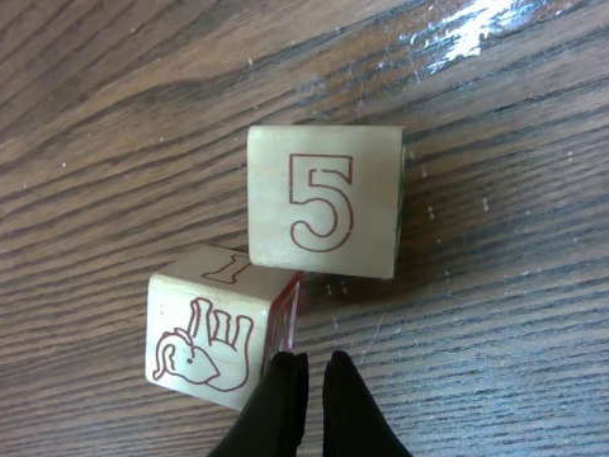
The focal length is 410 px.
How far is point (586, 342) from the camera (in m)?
0.10
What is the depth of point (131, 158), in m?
0.12
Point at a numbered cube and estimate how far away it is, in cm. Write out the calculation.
Location: (324, 170)
Edges: (249, 200), (400, 202)
Size in the image = √((400 - 249)² + (202 - 200)²) = 151 px
Physical size ≈ 3.0 cm
Depth = focal length · physical size / size in the image = 410 · 3.0 / 151 = 8.1 cm
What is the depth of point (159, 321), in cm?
9.7
